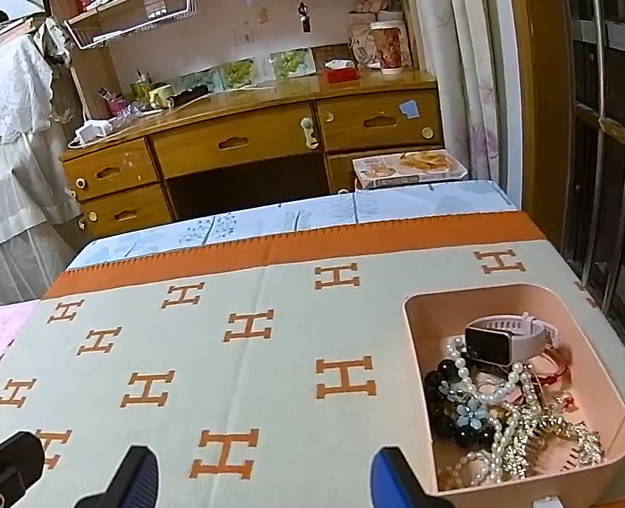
Could you figure out which of the white smartwatch at 507,339 and the orange-and-grey H-pattern blanket at 248,390 is farther away? The orange-and-grey H-pattern blanket.
Could you figure out which of point 461,464 and point 493,53 is farther away? Point 493,53.
Could you figure out which of point 577,166 and point 298,134 is farther away? Point 298,134.
Could you figure out which of point 480,256 and point 206,43 is farther away? Point 206,43.
Please determine how far apart the white smartwatch at 507,339 and the orange-and-grey H-pattern blanket at 248,390 are. 202 mm.
